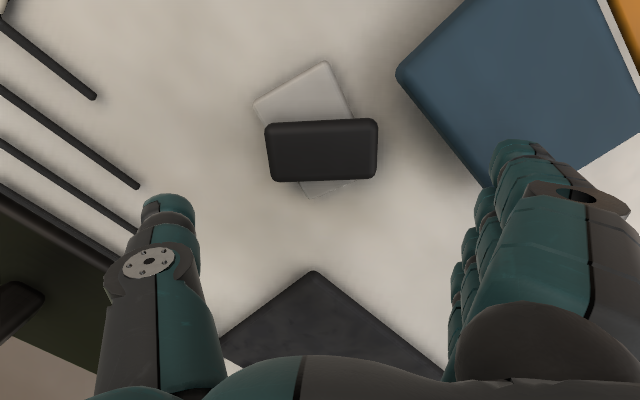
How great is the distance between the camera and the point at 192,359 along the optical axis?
78 mm

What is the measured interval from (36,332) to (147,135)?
1.109 feet

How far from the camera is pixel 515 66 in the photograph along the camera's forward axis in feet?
0.529

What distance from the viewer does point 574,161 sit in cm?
18.7

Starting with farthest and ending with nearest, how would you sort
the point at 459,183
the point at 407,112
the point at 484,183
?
the point at 459,183
the point at 407,112
the point at 484,183

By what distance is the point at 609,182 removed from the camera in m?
0.248

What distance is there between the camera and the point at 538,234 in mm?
63

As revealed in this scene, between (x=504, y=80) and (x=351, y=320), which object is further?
(x=351, y=320)

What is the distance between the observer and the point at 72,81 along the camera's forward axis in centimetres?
21.6

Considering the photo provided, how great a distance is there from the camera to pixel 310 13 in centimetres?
19.7

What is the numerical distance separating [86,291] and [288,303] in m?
0.236

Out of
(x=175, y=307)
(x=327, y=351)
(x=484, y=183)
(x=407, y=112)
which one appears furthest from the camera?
(x=327, y=351)

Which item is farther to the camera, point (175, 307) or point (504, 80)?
point (504, 80)

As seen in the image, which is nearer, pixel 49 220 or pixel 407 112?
pixel 407 112

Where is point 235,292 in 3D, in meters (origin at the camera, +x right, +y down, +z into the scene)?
(-0.103, 0.113, 0.334)

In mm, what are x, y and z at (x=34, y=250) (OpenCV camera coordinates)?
(-304, 54, 291)

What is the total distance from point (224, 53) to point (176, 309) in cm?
19.3

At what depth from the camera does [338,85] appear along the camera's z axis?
210 millimetres

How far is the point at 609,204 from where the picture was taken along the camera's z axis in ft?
0.261

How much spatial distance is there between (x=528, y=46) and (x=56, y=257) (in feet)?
1.481

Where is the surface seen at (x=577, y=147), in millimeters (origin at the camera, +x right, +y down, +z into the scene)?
(172, -35, 182)

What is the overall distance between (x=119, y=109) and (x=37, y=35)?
0.233ft

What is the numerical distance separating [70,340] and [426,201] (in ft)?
1.587
